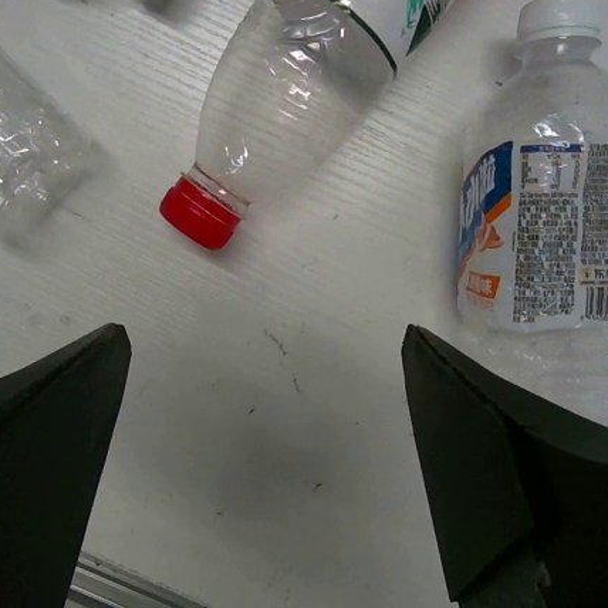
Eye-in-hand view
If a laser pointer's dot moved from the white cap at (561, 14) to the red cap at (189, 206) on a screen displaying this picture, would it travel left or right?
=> left
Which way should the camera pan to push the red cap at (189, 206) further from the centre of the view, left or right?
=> right
